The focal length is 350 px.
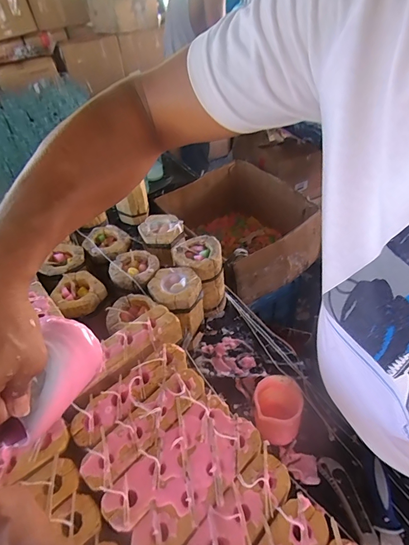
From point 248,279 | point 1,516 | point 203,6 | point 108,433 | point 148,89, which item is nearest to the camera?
point 1,516

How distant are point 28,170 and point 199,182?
0.933m

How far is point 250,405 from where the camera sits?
63.8 cm

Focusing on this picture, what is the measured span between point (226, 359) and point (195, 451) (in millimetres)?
324

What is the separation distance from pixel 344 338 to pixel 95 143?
292mm

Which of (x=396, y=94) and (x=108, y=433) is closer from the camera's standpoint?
(x=396, y=94)

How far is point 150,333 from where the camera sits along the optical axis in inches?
19.36

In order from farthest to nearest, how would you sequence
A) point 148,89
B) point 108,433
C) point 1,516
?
point 108,433 > point 148,89 > point 1,516

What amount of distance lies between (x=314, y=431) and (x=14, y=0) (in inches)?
96.81

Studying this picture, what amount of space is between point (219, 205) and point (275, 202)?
21.8 centimetres

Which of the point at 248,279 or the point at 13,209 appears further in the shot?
the point at 248,279

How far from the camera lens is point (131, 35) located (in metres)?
2.081

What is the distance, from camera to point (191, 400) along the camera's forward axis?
42.1cm

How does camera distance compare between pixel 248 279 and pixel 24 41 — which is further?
pixel 24 41

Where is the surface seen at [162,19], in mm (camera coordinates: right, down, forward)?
(-263, -1577, 2195)

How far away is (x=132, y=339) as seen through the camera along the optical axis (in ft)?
1.603

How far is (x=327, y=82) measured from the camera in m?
0.243

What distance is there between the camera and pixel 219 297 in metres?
0.753

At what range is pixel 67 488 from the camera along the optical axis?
1.195 feet

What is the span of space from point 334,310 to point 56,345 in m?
0.283

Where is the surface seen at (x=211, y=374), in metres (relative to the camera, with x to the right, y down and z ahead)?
(0.013, 0.197, 0.679)

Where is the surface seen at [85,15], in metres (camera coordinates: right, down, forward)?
(-0.703, -1.516, 2.074)

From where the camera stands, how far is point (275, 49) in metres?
0.264
